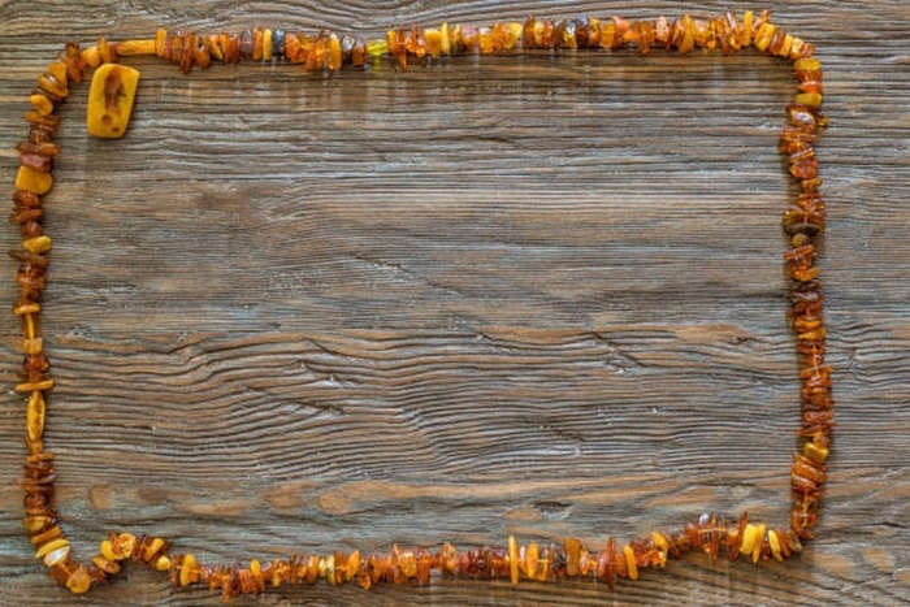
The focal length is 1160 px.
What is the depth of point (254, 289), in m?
0.391
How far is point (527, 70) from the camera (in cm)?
39.3
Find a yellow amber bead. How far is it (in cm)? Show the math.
Position in the image: (111, 100)
Edges: (102, 137), (120, 65)
Size in the image = √((120 − 102)² + (137 − 65)²) = 74 px
Real size ≈ 2.5 cm
Distance from the camera = focal length × real size ÷ size in the image = 1160 × 2.5 ÷ 74 = 39.2 cm
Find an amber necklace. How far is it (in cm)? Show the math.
Position in the image: (420, 51)
Edges: (24, 298), (817, 311)
Size in the image = √((817 − 24)² + (311 − 298)²) = 793 px
Real size ≈ 26.6 cm
Distance from the camera = focal length × real size ÷ size in the image = 1160 × 26.6 ÷ 793 = 38.9 cm
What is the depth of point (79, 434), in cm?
39.1
